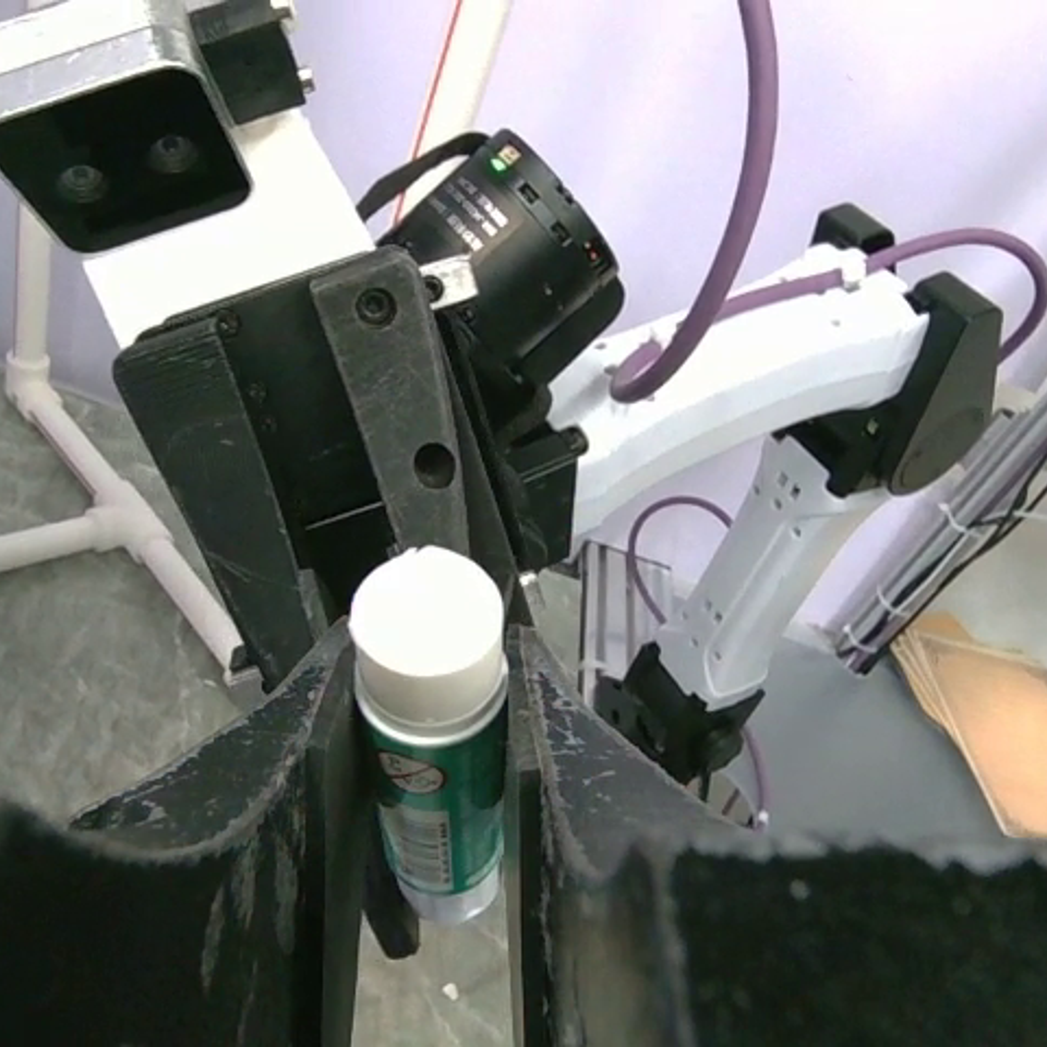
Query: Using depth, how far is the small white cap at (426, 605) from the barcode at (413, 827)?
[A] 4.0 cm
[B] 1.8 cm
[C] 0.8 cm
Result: [A]
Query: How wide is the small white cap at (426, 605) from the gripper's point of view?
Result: 1.7 cm
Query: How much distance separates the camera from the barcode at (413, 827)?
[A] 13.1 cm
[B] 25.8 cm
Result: [A]
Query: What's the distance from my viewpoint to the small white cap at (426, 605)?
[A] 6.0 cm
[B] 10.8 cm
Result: [B]
